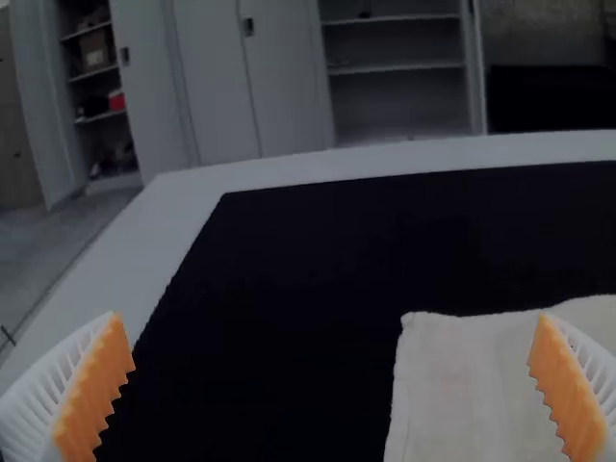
[request] Estimate the distance from the camera to the spot at pixel x=164, y=151. Use m. No need to be exact. Number only.
[reply] 3.37
[request] Is the spot at pixel x=425, y=75 more in the foreground than the spot at pixel x=32, y=106?
[reply] No
[request] What's the distance between the spot at pixel x=425, y=75 and the spot at pixel x=484, y=159? Use m. No need to be exact. Number only.
[reply] 2.96
[request] How far does the camera sit from the spot at pixel x=172, y=186? Use m. No need to be exact. Number only.
[reply] 1.03
[request] Camera distance of the spot at pixel x=317, y=214? Use m. No need to be exact. Number only.
[reply] 0.76
